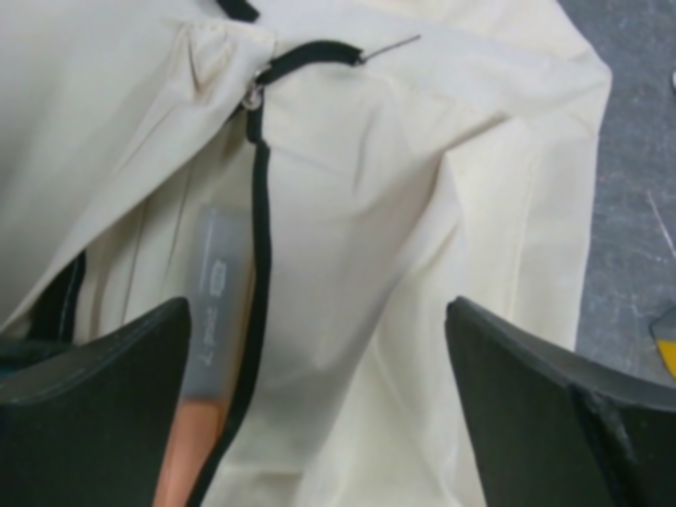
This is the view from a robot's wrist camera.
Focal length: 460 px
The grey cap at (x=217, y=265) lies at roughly 6.7 in from the camera.
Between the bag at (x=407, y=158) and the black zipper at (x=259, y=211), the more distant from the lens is the bag.
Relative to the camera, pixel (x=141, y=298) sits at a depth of 6.5 in.
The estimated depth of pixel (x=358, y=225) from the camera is 7.5 in.
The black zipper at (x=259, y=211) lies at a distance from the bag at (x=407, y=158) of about 2.9 in.
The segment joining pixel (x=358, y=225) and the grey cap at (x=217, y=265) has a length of 2.4 in.
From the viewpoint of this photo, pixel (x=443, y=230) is 7.5 in away.
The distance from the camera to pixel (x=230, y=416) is 6.6 in.
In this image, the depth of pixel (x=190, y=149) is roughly 5.9 in.
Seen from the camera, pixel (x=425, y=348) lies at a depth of 7.0 in.
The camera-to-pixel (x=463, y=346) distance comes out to 5.2 in.
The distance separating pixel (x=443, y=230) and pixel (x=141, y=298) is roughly 4.8 in.
